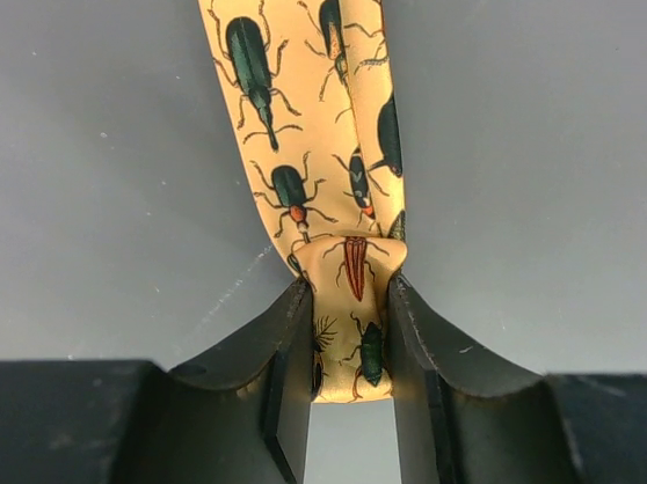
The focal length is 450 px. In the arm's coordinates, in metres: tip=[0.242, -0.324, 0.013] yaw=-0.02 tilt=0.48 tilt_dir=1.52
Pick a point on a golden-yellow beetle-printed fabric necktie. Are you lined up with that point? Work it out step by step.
Golden-yellow beetle-printed fabric necktie: pixel (290, 13)
Going straight down, the gripper lands at: (352, 283)
Error right in the image ~ -0.015 m
Error up in the image ~ 0.082 m
Image right, in the arm's axes = (cos(yaw), sin(yaw)) = (cos(-0.02), sin(-0.02)) = (1.000, -0.020)
Image up, in the arm's axes = (-sin(yaw), cos(yaw)) = (0.020, 1.000)
Move = error right * image right + error up * image up = -0.015 * (1.000, -0.020) + 0.082 * (0.020, 1.000) = (-0.013, 0.082) m
Target = tip + move = (0.242, -0.324) + (-0.013, 0.082) = (0.229, -0.242) m
Length of the move = sqrt((-0.013)**2 + 0.082**2) = 0.083 m
Lined up (within 0.02 m)? 0.083 >= 0.02, so no
